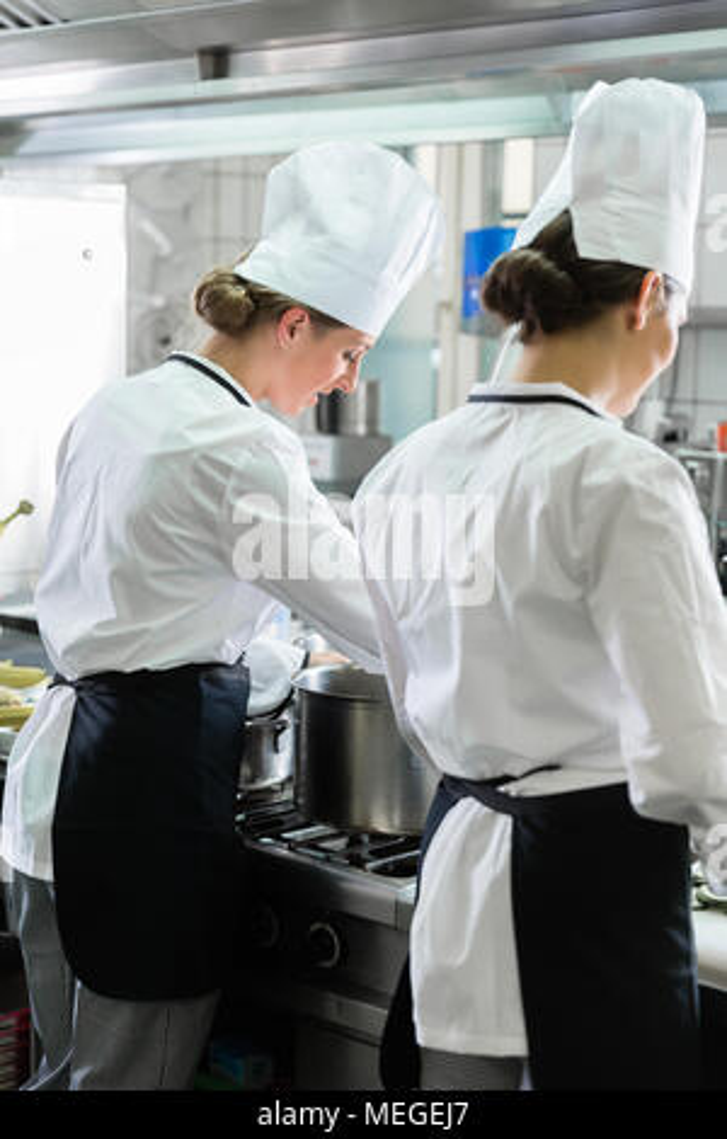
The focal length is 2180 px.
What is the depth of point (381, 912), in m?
2.834
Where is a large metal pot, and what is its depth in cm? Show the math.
Location: (355, 754)
Endpoints: (313, 670), (393, 832)
Apparent span = √((393 − 313)² + (832 − 670)²) = 181 px
Real span ≈ 24.5 cm
Depth = focal length × real span / apparent span = 2180 × 24.5 / 181 = 295.1 cm
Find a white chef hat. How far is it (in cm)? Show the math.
Location: (631, 178)
Endpoints: (611, 260), (653, 81)
Apparent span = √((653 − 611)² + (260 − 81)²) = 184 px
Real span ≈ 20.5 cm
Depth = focal length × real span / apparent span = 2180 × 20.5 / 184 = 242.9 cm
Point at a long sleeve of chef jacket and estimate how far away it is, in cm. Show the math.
Location: (294, 544)
Endpoints: (238, 451), (374, 670)
Apparent span = √((374 − 238)² + (670 − 451)²) = 258 px
Real span ≈ 32.9 cm
Depth = focal length × real span / apparent span = 2180 × 32.9 / 258 = 278.0 cm
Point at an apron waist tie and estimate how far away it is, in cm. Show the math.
Location: (531, 800)
Endpoints: (442, 786), (621, 798)
Apparent span = √((621 − 442)² + (798 − 786)²) = 179 px
Real span ≈ 19.5 cm
Depth = focal length × real span / apparent span = 2180 × 19.5 / 179 = 237.5 cm
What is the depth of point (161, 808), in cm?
285.7
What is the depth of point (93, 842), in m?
2.869
